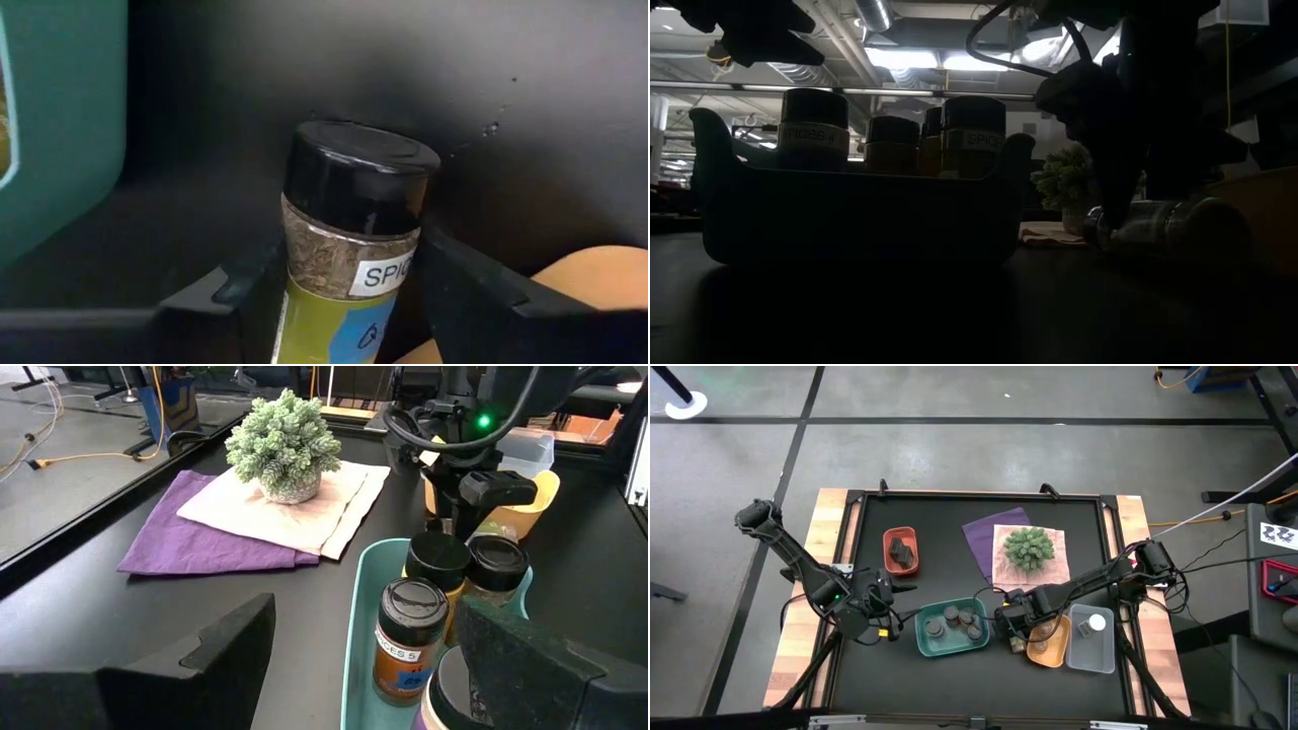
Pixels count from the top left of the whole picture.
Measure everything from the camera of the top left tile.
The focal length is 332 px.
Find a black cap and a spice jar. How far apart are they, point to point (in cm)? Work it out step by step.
Black cap: at (356, 184), depth ≈ 8.0 cm
Spice jar: at (349, 233), depth ≈ 8.4 cm
Difference in the image plane ≈ 1.2 cm
Depth difference = 8.4 − 8.0 = 0.4 cm
Total distance = √(difference in the image plane² + depth difference²) = √(1.2² + 0.4²) = 1.3 cm
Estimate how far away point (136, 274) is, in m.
0.17
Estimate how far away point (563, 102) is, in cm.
10.6
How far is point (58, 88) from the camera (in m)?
0.09
